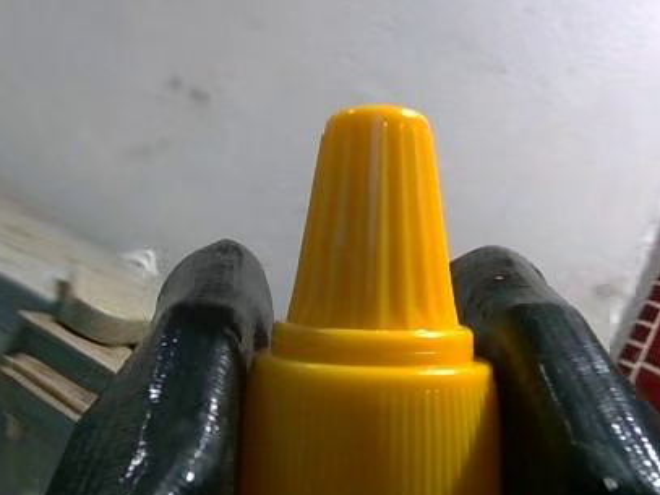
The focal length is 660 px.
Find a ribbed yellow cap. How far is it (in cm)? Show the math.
Pixel: (370, 391)
Edges: (253, 368), (490, 370)
Size in pixels = √((490 - 253)² + (370 - 368)²) = 237 px
Actual size ≈ 2.5 cm
Distance from the camera = focal length · actual size / size in pixels = 660 · 2.5 / 237 = 7.0 cm
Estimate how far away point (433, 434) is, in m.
0.06
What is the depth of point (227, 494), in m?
0.06
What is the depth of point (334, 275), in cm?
7.2
